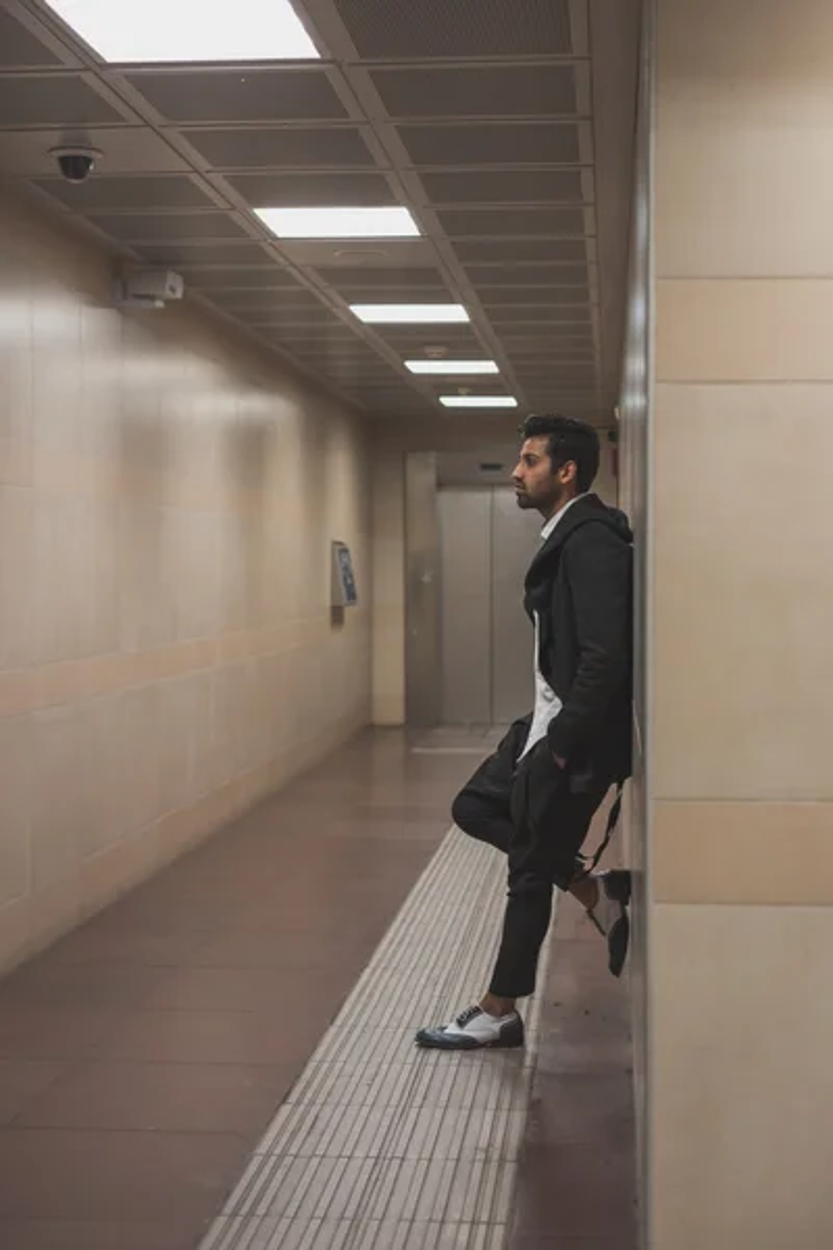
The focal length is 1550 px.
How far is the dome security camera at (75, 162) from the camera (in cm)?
494.9
